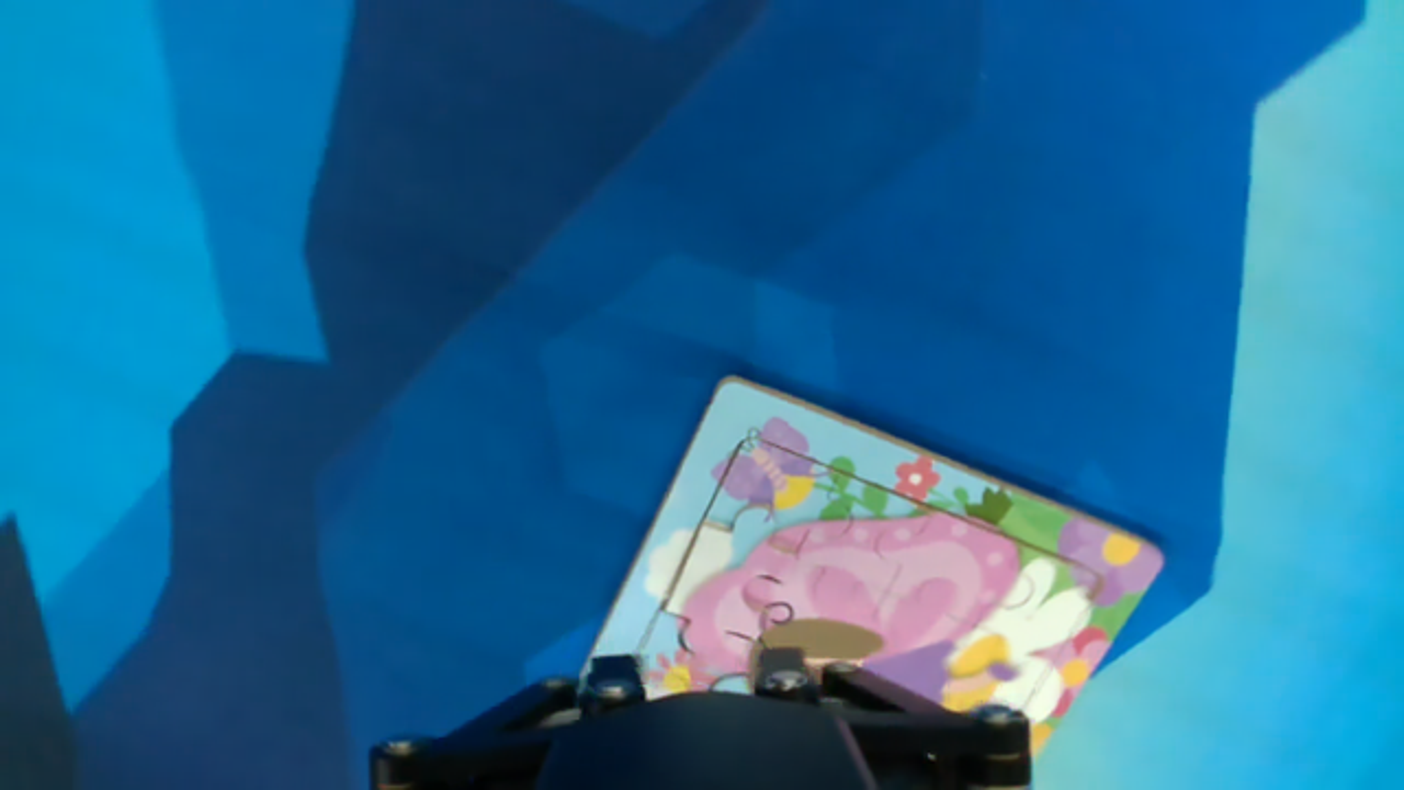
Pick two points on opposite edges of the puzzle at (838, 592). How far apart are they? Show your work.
True size ≈ 14.9 cm
Endpoints: (656, 519), (1079, 690)
Size in pixels = sqrt((1079 - 656)^2 + (690 - 519)^2) = 456 px
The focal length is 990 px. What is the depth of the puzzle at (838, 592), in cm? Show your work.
Depth = focal length * true size / size in pixels = 990 * 14.9 / 456 = 32.3 cm
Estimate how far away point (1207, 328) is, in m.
0.281
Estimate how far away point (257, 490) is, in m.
0.282
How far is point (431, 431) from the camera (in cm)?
27.9
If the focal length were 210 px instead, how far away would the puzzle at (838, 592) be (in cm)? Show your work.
Depth = focal length * true size / size in pixels = 210 * 14.9 / 456 = 6.9 cm
